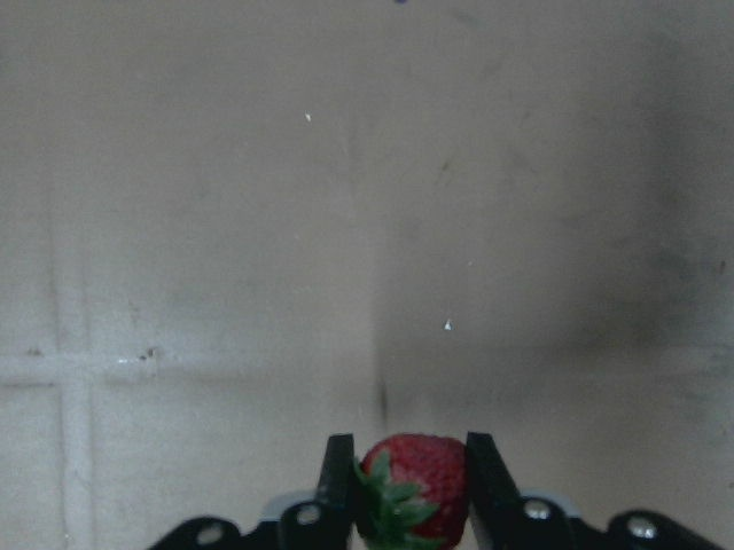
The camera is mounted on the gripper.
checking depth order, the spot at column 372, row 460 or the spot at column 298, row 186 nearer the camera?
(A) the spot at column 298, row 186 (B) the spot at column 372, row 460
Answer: (B) the spot at column 372, row 460
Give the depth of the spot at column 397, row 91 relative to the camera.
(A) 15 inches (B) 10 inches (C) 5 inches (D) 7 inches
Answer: (D) 7 inches
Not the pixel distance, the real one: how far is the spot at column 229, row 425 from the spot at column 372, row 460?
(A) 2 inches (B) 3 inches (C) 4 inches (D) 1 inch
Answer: (B) 3 inches
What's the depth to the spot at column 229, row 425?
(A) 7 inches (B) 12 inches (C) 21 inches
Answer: (A) 7 inches
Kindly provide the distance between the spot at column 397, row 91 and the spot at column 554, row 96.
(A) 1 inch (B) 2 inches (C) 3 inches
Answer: (B) 2 inches
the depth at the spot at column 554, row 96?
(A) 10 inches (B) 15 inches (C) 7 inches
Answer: (C) 7 inches
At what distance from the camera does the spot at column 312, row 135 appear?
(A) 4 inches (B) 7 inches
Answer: (B) 7 inches
